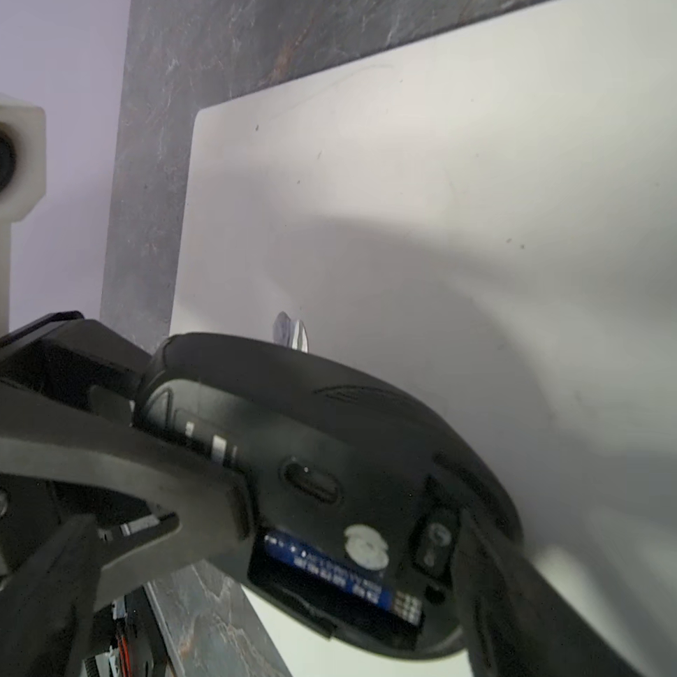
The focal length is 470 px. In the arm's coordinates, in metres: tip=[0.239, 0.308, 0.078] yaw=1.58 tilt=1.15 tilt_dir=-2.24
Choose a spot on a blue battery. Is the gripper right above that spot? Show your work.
Blue battery: at (285, 548)
Spot straight below the gripper: (318, 535)
Offset right in the picture ≈ -0.010 m
Offset up in the picture ≈ -0.005 m
Picture right, in the arm's axes = (cos(yaw), sin(yaw)) = (cos(1.58), sin(1.58)) = (-0.009, 1.000)
Picture up, in the arm's axes = (-sin(yaw), cos(yaw)) = (-1.000, -0.009)
Move = offset right * picture right + offset up * picture up = -0.010 * (-0.009, 1.000) + (-0.005) * (-1.000, -0.009) = (0.005, -0.010) m
New position = tip + move = (0.239, 0.308) + (0.005, -0.010) = (0.244, 0.298) m
Length of the move = sqrt(0.005^2 + (-0.010)^2) = 0.011 m
Lined up (within 0.02 m)? 0.011 < 0.02, so yes
